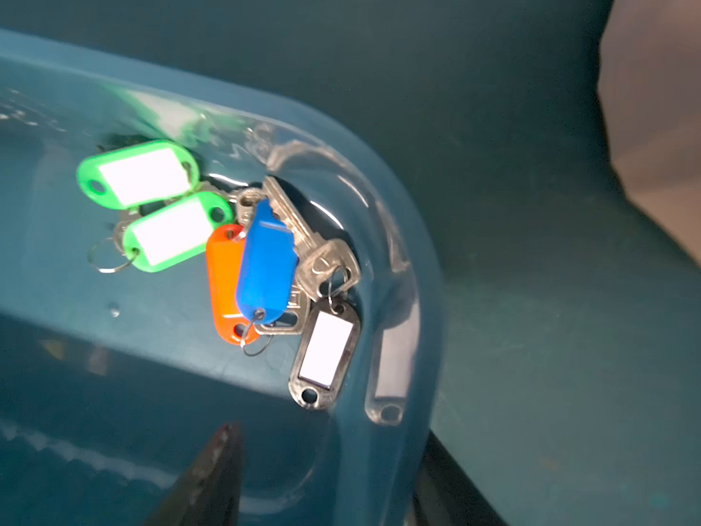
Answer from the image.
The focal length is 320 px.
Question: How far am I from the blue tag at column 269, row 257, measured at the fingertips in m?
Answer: ~0.068 m

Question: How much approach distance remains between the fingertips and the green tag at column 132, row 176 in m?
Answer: ~0.064 m

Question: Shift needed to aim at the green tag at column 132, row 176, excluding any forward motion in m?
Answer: 0.074 m to the left / 0.063 m up

